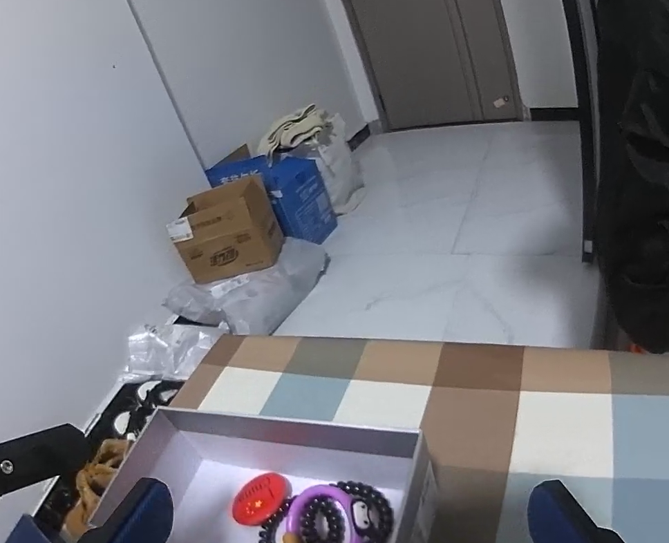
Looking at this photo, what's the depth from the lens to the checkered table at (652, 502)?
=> 15.5 centimeters
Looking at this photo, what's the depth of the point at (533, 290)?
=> 96.3 centimeters
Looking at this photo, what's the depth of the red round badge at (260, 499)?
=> 23.2 centimeters
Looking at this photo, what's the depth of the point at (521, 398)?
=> 24.9 centimeters
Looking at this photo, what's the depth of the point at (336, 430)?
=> 20.4 centimeters
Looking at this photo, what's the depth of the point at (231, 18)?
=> 146.8 centimeters
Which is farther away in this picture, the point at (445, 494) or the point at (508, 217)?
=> The point at (508, 217)
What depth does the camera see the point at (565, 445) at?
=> 20.9 centimeters
